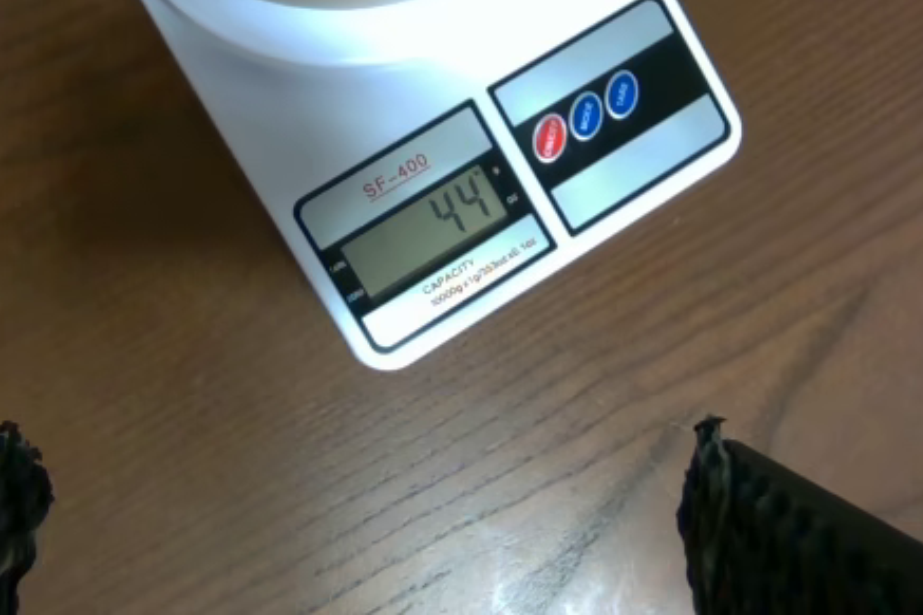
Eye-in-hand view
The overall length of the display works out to 5.1cm.
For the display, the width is 1.9cm.
